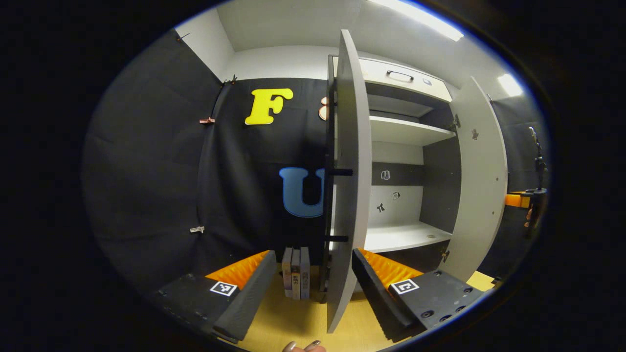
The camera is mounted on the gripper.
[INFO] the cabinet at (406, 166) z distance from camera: 27 inches
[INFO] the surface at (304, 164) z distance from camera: 34 inches
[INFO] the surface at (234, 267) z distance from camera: 4 inches
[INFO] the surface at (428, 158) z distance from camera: 25 inches
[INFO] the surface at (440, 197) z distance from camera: 21 inches
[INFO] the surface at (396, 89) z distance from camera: 16 inches
